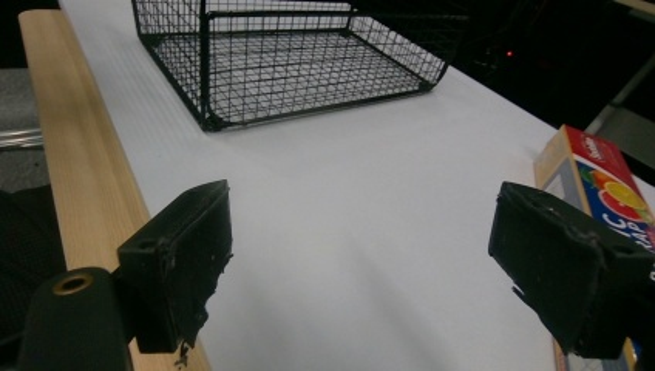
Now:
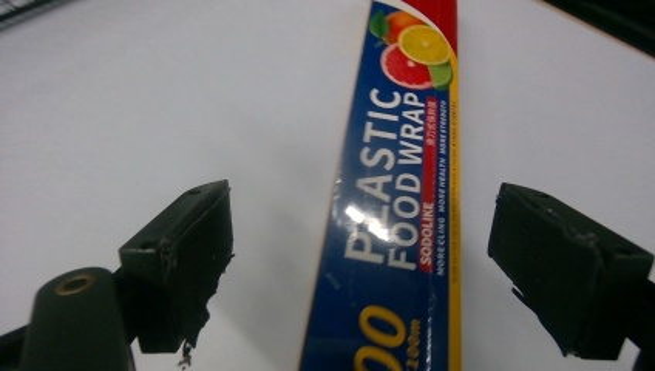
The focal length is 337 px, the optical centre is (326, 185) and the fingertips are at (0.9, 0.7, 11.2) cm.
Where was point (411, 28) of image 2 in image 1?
[610, 183]
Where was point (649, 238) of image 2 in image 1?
out of view
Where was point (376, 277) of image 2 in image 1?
out of view
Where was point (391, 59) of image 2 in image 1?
[606, 198]
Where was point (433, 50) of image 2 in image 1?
[632, 200]
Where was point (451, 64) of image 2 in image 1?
[650, 211]
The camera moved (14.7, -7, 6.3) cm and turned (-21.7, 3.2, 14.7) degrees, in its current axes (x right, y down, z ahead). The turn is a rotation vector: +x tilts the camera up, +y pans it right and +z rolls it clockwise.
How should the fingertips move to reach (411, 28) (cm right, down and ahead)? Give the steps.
Same point in image 1: (610, 183)
Lens distortion: small
Corrected for the turn = (610, 183) rotated by (21.7, -3.2, -14.7) degrees = (583, -25)
Parallax in x = 583 - 411 = 172 px
Pixels from centre = 583 - 326 = 257 px
Depth = (focal length * move right - pixels from centre * move ahead) / parallax = (337 * 14.7 - 257 * 6.3) / 172 = (4953.9 - 1619.1) / 172 = 3334.8 / 172 = 19.4 cm
Right of the camera = (x - centre x) * depth / focal length = (411 - 326) * 19.4 / 337 = 4.9 cm
Down from the camera = (y - centre y) * depth / focal length = (28 - 185) * 19.4 / 337 = -9.0 cm
From the fingertips = (right, down, depth) - fingertips = (4.9, -9.0, 19.4) - (0.9, 0.7, 11.2) = (4.0, -9.7, 8.2) cm
Between the fingers? no
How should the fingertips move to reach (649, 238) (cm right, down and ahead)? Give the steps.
Same point in image 1: out of view, so can't triangulate
Depth by eye ≈ 20.3 cm
Right of the camera ≈ 19.6 cm
Down from the camera ≈ 3.3 cm
From the fingertips = (right, down, depth) - fingertips = (19.6, 3.3, 20.3) - (0.9, 0.7, 11.2) = (18.7, 2.6, 9.1) cm
Between the fingers? no
